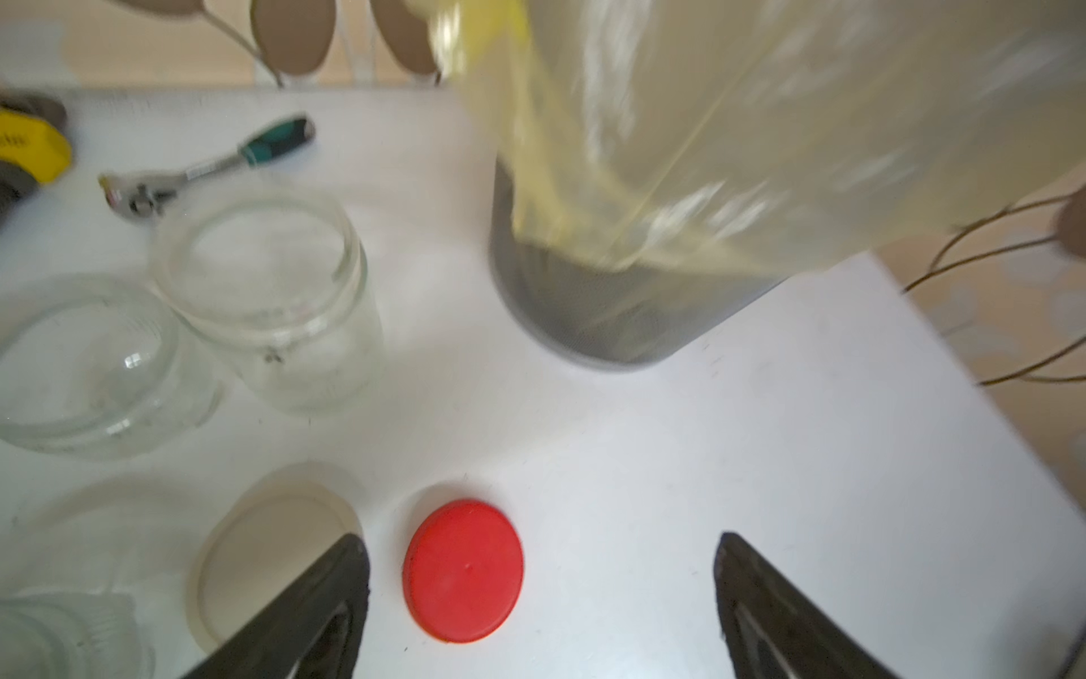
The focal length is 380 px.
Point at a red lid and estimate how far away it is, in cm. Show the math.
Location: (462, 569)
Opposite edges: (405, 555), (522, 588)
Size in the image = sqrt((522 - 405)^2 + (588 - 555)^2) = 122 px
Actual size: about 6.9 cm
Depth = focal length * actual size / size in the image = 380 * 6.9 / 122 = 21.5 cm
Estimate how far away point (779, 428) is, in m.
0.34
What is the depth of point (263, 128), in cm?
34.1
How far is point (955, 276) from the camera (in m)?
0.48
